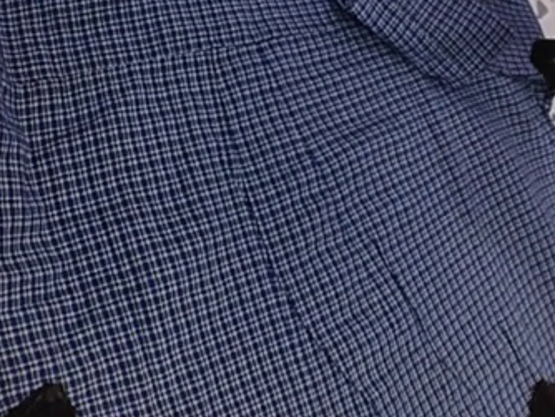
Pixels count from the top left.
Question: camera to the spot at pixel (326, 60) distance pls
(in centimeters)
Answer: around 38.3cm

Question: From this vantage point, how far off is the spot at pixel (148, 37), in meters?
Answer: around 0.326m

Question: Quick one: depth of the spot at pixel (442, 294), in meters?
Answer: around 0.389m

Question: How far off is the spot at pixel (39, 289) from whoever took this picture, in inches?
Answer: around 10.7in

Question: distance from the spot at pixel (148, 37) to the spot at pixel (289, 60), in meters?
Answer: around 0.096m

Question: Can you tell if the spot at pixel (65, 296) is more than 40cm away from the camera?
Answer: no

